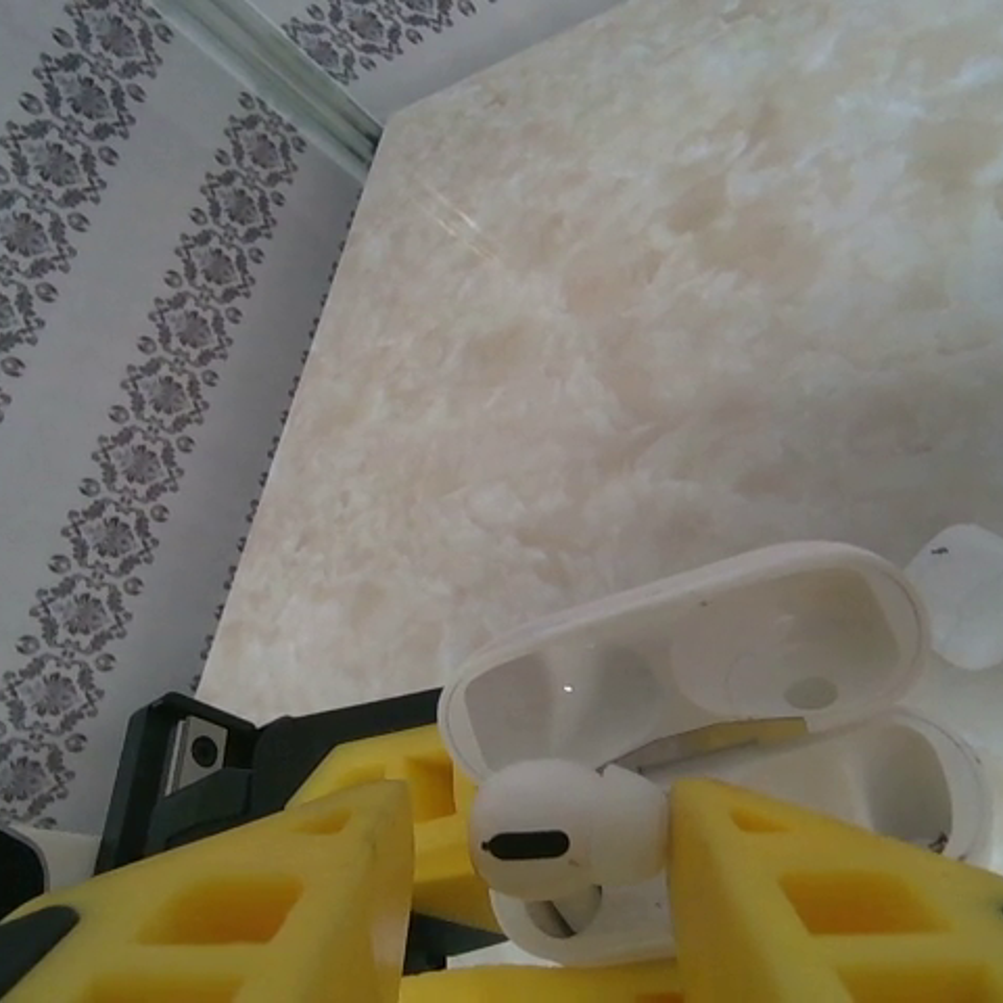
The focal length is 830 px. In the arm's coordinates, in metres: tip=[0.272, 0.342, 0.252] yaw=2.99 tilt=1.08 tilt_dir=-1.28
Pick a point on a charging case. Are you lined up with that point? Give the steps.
Charging case: at (803, 638)
Where the gripper would land if lowered vertically: (542, 820)
Error right in the image ≈ 0.029 m
Error up in the image ≈ 0.019 m
Image right, in the arm's axes = (cos(yaw), sin(yaw)) = (cos(2.99), sin(2.99)) = (-0.989, 0.151)
Image up, in the arm's axes = (-sin(yaw), cos(yaw)) = (-0.151, -0.989)
Move = error right * image right + error up * image up = 0.029 * (-0.989, 0.151) + 0.019 * (-0.151, -0.989) = (-0.032, -0.014) m
Goal = tip + move = (0.272, 0.342) + (-0.032, -0.014) = (0.240, 0.328) m
Distance to move = sqrt((-0.032)^2 + (-0.014)^2) = 0.035 m
Lined up (within 0.02 m)? 0.035 >= 0.02, so no
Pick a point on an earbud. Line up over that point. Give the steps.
Earbud: at (558, 830)
Where the gripper would land if lowered vertically: (542, 820)
Error right in the image ≈ 0.005 m
Error up in the image ≈ -0.002 m
Image right, in the arm's axes = (cos(yaw), sin(yaw)) = (cos(2.99), sin(2.99)) = (-0.989, 0.151)
Image up, in the arm's axes = (-sin(yaw), cos(yaw)) = (-0.151, -0.989)
Move = error right * image right + error up * image up = 0.005 * (-0.989, 0.151) + (-0.002) * (-0.151, -0.989) = (-0.005, 0.003) m
Goal = tip + move = (0.272, 0.342) + (-0.005, 0.003) = (0.267, 0.345) m
Distance to move = sqrt((-0.005)^2 + 0.003^2) = 0.006 m
Lined up to begin with (within 0.02 m)? 0.006 < 0.02, so yes
